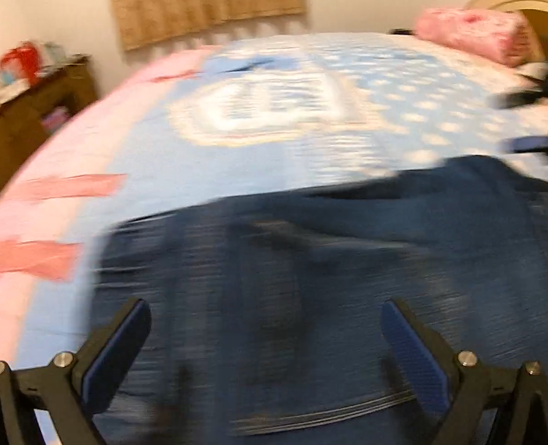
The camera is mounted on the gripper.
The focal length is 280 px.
i need the depth for the point at (478, 259)
Answer in a sentence.
Answer:
The estimated depth of the point at (478, 259) from the camera is 156 mm.
From this vantage point, how far off is the point at (445, 239)? Answer in a sentence.
Answer:
In this image, the depth of the point at (445, 239) is roughly 171 mm.
Are the camera and the point at (361, 52) more than 900 mm apart?
Answer:
No.
What is the distance between the point at (353, 158) and the point at (445, 239), measured point to point? Answer in a sentence.
Answer:
The real-world distance between the point at (353, 158) and the point at (445, 239) is approximately 141 mm.
The point at (196, 303) vs the point at (353, 158): is the first one farther from the camera?
Answer:
No.
The point at (109, 312) is how far from the camera? Answer in a sentence.
Answer:
The camera depth at the point at (109, 312) is 141 mm.
Estimate the camera's range to the point at (138, 248). Answer in a sentence.
Answer:
The depth of the point at (138, 248) is 163 mm.
